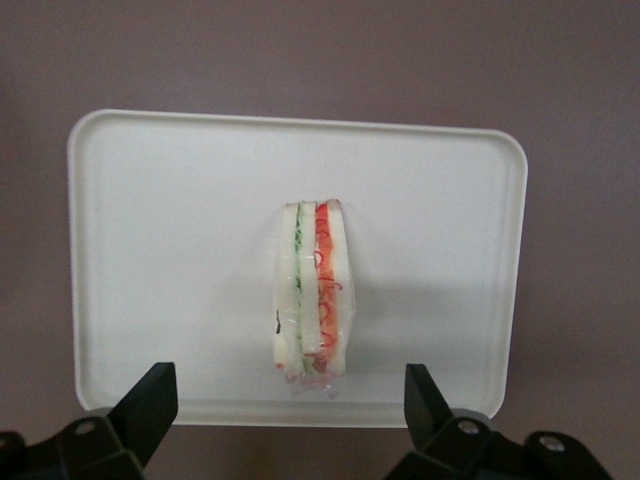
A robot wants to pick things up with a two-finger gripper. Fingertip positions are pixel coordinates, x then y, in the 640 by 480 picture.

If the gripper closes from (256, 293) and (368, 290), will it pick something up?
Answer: Yes

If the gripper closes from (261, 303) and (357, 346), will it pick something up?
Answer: Yes

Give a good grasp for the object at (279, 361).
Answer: [[260, 290], [363, 290]]

